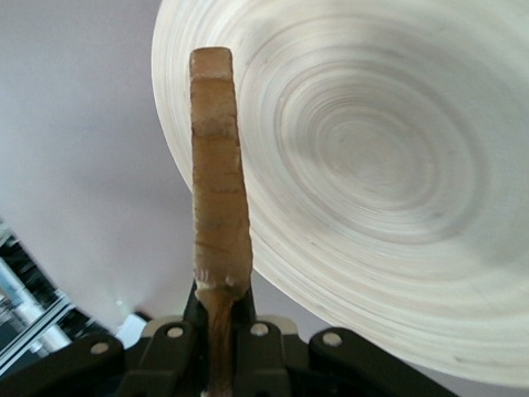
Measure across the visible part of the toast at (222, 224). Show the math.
Physical size ≈ 1.9 cm
Edge pixels: (194, 226), (249, 224)
Size in the image = √((249 - 194)² + (226 - 224)²) = 55 px
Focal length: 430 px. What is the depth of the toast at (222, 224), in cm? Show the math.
Depth = focal length · physical size / size in the image = 430 · 1.9 / 55 = 14.9 cm
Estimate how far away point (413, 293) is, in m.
0.29
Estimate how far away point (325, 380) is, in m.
0.10
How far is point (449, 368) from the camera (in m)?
0.28
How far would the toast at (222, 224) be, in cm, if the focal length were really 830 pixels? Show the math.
Depth = focal length · physical size / size in the image = 830 · 1.9 / 55 = 28.7 cm
